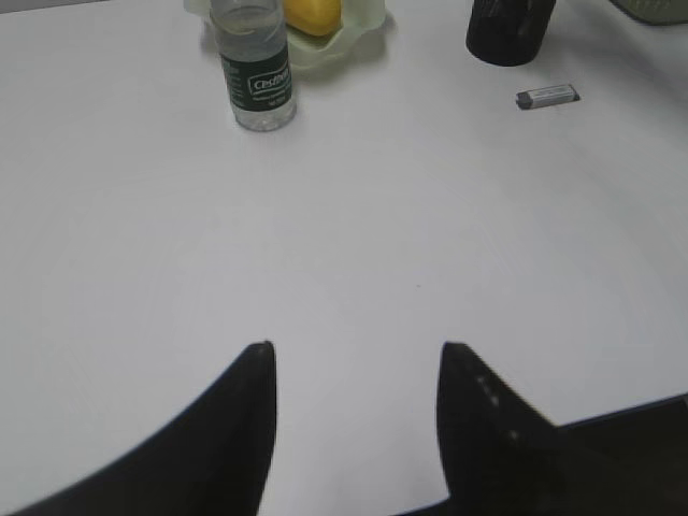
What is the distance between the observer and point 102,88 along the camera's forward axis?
20.73 inches

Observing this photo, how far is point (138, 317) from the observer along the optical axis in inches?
14.89

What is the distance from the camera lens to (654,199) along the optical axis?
0.45m

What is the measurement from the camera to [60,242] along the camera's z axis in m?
0.42

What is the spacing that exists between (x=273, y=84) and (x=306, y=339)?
8.78 inches

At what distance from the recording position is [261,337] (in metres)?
0.37

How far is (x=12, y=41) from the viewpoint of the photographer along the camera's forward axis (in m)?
0.57

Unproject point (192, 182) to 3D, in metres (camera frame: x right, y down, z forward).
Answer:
(-0.130, -0.049, 0.455)

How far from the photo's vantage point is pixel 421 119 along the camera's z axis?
1.647 ft

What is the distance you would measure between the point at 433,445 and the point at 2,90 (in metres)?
0.52

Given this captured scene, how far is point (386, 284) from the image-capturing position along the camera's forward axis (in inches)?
15.55

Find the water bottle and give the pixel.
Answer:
(256, 75)

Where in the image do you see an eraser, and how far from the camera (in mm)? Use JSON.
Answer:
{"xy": [546, 98], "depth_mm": 506}

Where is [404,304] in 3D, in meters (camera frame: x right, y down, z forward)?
(0.044, 0.048, 0.385)

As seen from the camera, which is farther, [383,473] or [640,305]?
[640,305]

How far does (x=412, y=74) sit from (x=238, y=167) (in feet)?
0.68

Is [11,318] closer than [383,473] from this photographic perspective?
No

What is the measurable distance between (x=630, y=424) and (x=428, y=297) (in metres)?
0.15

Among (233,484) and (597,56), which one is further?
(597,56)
